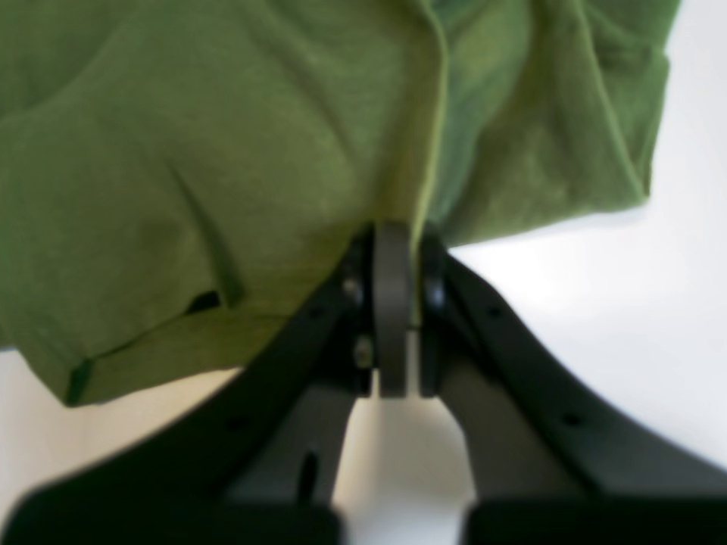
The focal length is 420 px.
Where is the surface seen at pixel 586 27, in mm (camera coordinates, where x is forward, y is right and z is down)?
(112, 64, -70)

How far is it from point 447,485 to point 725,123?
0.494ft

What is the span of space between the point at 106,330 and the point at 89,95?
0.077 m

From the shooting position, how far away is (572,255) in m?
0.133

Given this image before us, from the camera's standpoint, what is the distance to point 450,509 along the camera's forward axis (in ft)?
0.446

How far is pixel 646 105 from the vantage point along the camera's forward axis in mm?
113

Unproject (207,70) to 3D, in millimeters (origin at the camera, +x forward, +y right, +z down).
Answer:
(136, -48, -64)

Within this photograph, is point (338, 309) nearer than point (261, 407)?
No

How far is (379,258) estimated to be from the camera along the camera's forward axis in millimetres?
93

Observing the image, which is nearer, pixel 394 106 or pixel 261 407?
pixel 261 407

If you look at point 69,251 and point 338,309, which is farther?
point 69,251

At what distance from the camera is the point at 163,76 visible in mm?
139

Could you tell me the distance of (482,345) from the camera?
0.245 ft

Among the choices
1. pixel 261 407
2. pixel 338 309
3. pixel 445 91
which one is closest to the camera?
pixel 261 407

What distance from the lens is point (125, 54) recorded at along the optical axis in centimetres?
14.2

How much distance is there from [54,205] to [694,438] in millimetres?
217

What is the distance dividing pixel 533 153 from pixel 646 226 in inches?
1.93

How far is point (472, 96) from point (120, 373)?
0.145 meters

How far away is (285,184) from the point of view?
0.427 ft

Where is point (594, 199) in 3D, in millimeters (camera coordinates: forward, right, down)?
(115, 67, -21)

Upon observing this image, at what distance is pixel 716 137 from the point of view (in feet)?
0.403

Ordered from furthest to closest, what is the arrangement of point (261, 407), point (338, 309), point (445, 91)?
point (445, 91) → point (338, 309) → point (261, 407)

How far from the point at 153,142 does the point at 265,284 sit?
0.189 feet
